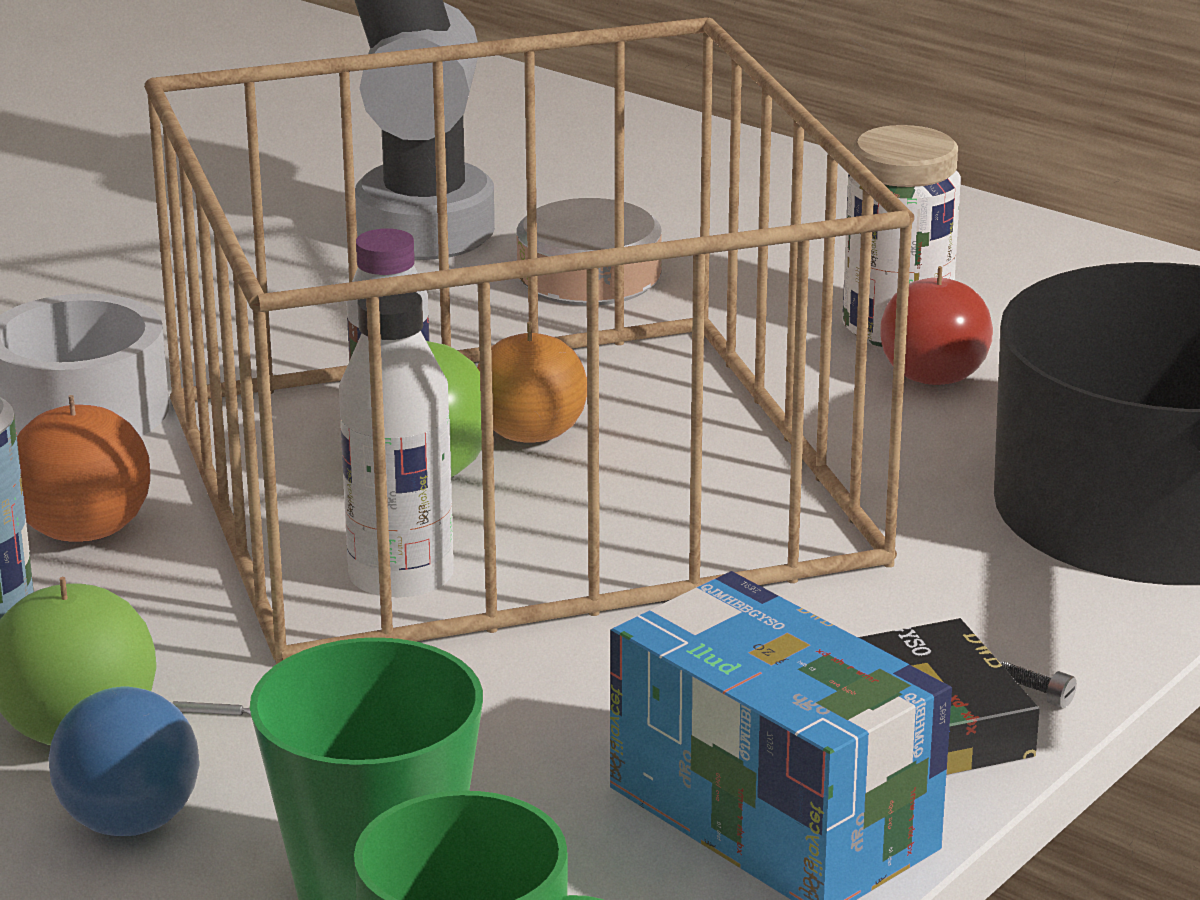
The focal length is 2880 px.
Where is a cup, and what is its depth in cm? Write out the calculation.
Position in the image: (359, 722)
Opposite edges: (270, 789), (477, 736)
Size in pixels = √((477 − 270)² + (789 − 736)²) = 214 px
Physical size ≈ 8.4 cm
Depth = focal length × physical size ÷ size in pixels = 2880 × 8.4 ÷ 214 = 113.0 cm
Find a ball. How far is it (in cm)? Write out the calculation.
Position in the image: (124, 761)
Opposite edges: (49, 761), (198, 761)
Size in pixels = 198 − 49 = 149 px
Physical size ≈ 6.1 cm
Depth = focal length × physical size ÷ size in pixels = 2880 × 6.1 ÷ 149 = 117.9 cm
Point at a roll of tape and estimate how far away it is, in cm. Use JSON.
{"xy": [83, 338], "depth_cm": 157.1}
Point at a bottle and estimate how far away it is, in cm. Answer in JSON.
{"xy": [404, 454], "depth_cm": 134.0}
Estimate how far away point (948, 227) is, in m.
1.58
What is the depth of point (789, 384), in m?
1.50
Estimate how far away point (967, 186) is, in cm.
182.1
